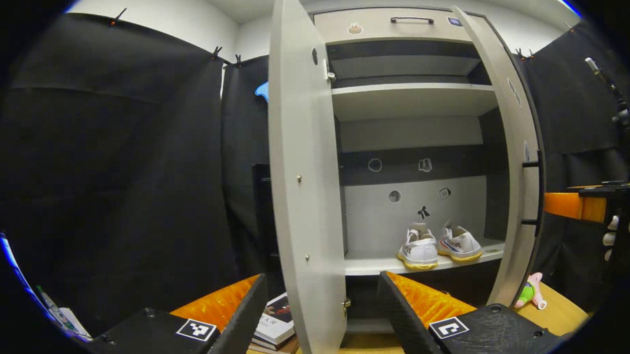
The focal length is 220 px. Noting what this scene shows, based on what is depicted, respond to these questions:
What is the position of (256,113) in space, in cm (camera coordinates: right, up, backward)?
(-31.5, 38.4, -111.3)

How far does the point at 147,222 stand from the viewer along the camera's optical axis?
67.6cm

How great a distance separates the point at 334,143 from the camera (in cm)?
45.0

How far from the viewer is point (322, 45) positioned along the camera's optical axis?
0.430 metres

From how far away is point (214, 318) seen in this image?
0.264 feet

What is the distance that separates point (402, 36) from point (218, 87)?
102.0 centimetres

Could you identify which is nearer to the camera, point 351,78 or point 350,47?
point 350,47

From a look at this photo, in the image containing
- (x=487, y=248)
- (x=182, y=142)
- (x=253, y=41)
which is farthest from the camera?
(x=253, y=41)

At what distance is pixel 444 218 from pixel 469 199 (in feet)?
0.395

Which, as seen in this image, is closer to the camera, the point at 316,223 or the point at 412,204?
the point at 316,223

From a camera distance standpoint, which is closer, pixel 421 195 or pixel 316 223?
pixel 316 223

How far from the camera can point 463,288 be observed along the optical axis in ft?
1.509

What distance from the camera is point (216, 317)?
3.24 inches

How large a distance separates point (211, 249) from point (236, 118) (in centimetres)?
79.5

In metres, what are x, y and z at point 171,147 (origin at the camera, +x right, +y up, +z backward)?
(-0.636, 0.148, -0.817)

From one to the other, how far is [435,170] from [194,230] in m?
1.017

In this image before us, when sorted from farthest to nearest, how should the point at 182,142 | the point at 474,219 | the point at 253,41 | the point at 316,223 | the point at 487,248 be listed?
the point at 253,41 → the point at 182,142 → the point at 474,219 → the point at 487,248 → the point at 316,223

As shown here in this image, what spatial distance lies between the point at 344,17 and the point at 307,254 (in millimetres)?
634

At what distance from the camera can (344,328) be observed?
42.7 cm

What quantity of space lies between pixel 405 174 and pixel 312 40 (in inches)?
20.54

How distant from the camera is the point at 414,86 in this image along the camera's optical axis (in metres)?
0.419

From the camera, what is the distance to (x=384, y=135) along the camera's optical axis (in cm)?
67.2

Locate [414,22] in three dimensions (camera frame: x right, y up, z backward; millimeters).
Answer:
(254, 469, -398)
